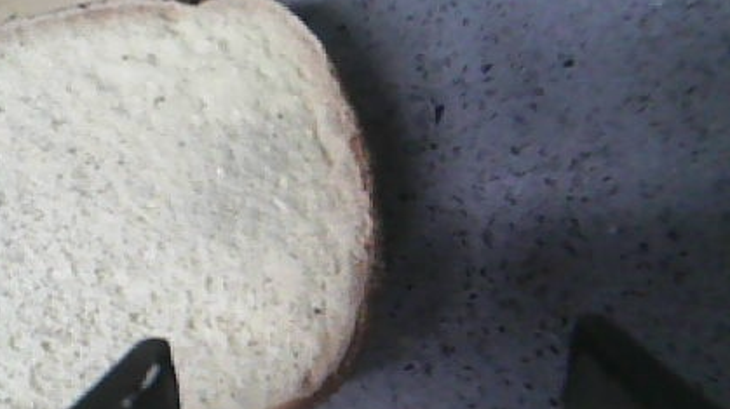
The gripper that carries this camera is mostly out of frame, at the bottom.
From the fingertips, the distance to the bread @ x=46, y=192 comes to 0.116 m.
